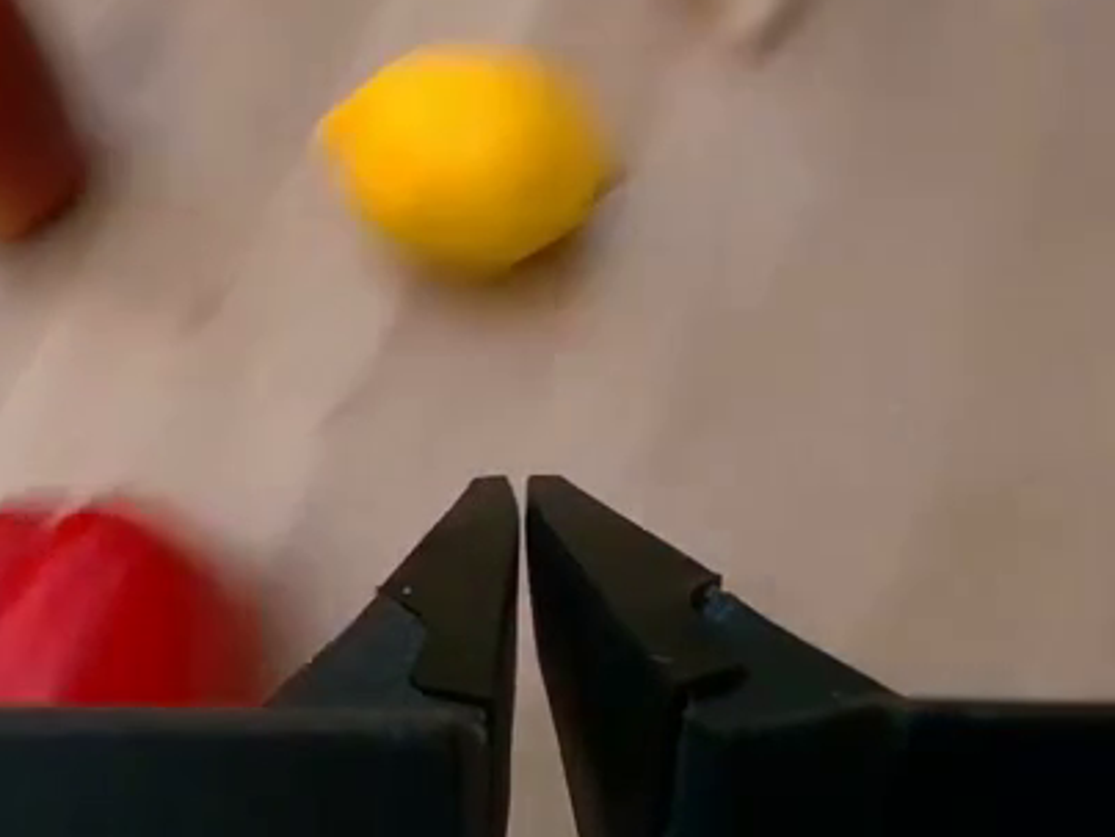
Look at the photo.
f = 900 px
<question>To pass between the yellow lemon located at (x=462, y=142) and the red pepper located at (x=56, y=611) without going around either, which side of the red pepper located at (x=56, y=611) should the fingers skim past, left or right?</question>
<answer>right</answer>
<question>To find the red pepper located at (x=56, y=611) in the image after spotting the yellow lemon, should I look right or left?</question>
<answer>left</answer>
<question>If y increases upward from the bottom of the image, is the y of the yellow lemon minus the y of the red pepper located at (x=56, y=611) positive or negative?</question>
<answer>positive</answer>
